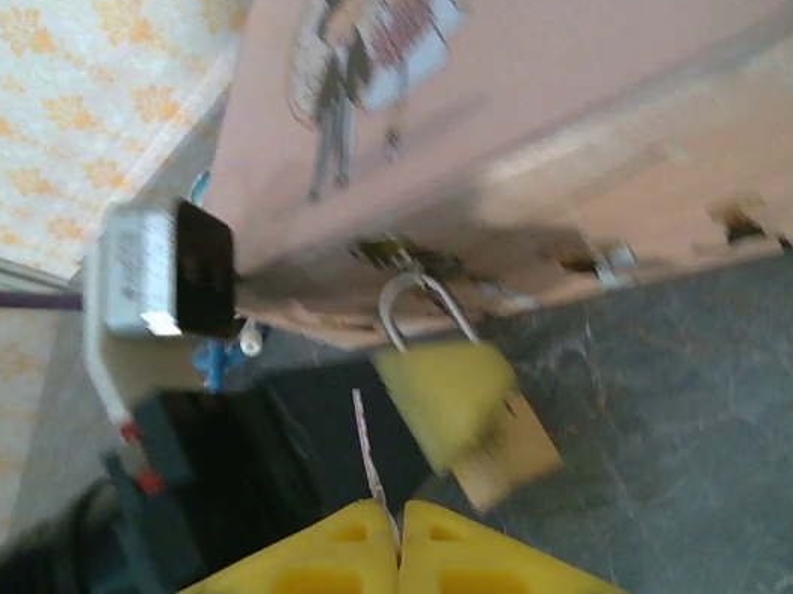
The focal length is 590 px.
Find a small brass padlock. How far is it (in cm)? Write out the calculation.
Position in the image: (515, 464)
Opposite edges: (392, 280), (513, 489)
Size in pixels = √((513 − 392)² + (489 − 280)²) = 241 px
True size ≈ 7.2 cm
Depth = focal length × true size ÷ size in pixels = 590 × 7.2 ÷ 241 = 17.6 cm
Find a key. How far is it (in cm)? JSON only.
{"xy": [372, 467], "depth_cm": 15.2}
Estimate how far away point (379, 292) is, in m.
0.211
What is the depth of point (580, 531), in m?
0.185
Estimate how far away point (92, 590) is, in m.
0.161
